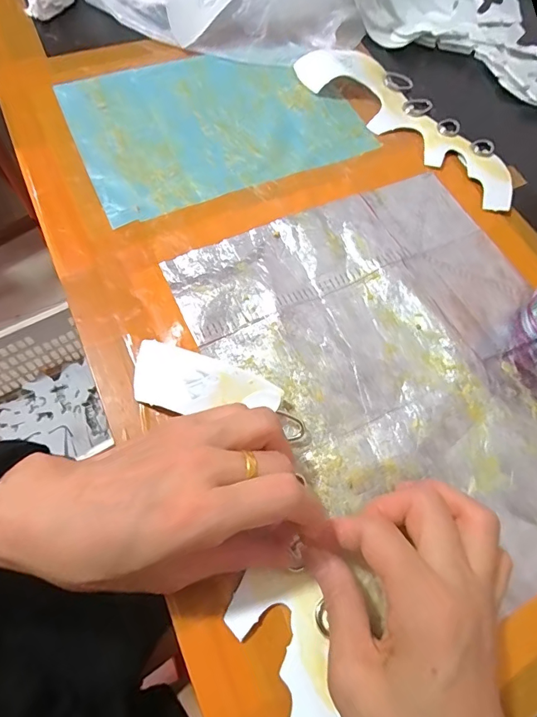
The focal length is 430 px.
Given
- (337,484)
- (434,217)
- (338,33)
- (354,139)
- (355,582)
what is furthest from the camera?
(338,33)

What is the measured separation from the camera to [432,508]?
8.30 inches

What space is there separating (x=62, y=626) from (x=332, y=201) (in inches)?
15.21

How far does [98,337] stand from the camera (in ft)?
0.933

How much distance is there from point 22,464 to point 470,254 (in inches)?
12.88

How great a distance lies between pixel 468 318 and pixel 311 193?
0.153m

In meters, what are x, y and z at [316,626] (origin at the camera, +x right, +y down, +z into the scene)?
(0.024, 0.136, 0.218)

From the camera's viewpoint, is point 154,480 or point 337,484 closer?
point 154,480

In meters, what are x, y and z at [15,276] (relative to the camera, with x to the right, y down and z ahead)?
(-0.661, -0.214, 1.123)

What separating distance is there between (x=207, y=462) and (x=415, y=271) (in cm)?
21.2

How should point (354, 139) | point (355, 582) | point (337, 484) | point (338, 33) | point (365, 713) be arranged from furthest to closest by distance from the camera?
point (338, 33), point (354, 139), point (337, 484), point (355, 582), point (365, 713)

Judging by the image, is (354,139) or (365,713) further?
(354,139)

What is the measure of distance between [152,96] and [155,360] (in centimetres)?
25.7

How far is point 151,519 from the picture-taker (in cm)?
17.5

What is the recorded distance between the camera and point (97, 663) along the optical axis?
13.06 inches

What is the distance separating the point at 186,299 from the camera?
29.2 centimetres

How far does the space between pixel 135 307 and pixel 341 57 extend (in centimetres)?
30.3

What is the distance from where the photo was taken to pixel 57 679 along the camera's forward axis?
31.4cm

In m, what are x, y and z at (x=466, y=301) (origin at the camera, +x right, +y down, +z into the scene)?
(0.143, -0.041, 0.309)

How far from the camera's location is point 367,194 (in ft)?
1.121

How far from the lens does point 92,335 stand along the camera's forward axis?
284 millimetres

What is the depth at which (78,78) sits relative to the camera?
1.247 ft

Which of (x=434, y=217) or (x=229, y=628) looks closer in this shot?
(x=229, y=628)
